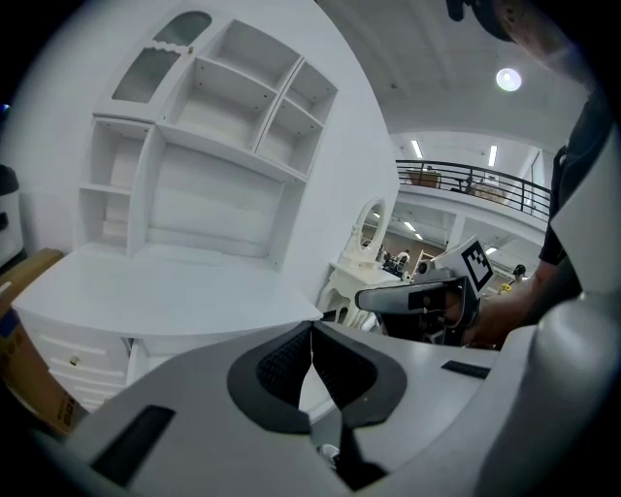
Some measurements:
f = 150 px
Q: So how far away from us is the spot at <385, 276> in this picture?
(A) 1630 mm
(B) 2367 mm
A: (A) 1630 mm
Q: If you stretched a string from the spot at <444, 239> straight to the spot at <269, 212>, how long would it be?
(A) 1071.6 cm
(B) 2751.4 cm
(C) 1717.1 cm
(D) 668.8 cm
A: (D) 668.8 cm
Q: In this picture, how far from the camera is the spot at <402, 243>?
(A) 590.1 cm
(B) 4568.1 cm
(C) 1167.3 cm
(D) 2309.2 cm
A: (A) 590.1 cm
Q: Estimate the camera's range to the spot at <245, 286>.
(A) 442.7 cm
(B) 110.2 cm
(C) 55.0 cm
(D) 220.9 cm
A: (C) 55.0 cm
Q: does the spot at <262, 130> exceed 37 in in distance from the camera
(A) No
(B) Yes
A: (A) No
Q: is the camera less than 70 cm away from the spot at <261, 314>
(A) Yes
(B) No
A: (A) Yes
